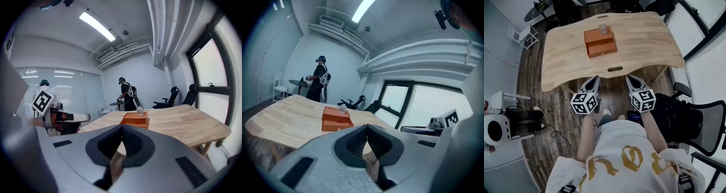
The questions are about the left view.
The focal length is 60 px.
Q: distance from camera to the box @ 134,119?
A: In this image, the depth of the box @ 134,119 is roughly 54.3 cm.
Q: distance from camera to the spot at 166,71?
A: In this image, the depth of the spot at 166,71 is roughly 150.2 cm.
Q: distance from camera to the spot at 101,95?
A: In this image, the depth of the spot at 101,95 is roughly 292.9 cm.
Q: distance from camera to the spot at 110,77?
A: In this image, the depth of the spot at 110,77 is roughly 286.7 cm.
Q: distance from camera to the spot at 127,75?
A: In this image, the depth of the spot at 127,75 is roughly 252.0 cm.
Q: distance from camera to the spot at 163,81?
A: In this image, the depth of the spot at 163,81 is roughly 190.4 cm.
